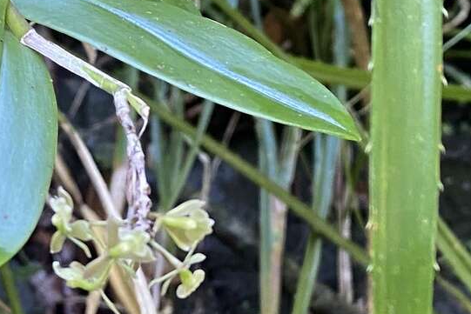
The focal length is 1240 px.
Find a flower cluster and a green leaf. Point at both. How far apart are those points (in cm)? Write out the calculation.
Flower cluster: at (131, 245), depth ≈ 27.3 cm
Green leaf: at (171, 46), depth ≈ 28.0 cm
Gap in the image plane ≈ 4.6 cm
Depth gap = 28.0 - 27.3 = 0.7 cm
Total distance = √(gap in the image plane² + depth gap²) = √(4.6² + 0.7²) = 4.7 cm
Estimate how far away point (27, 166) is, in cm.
26.7
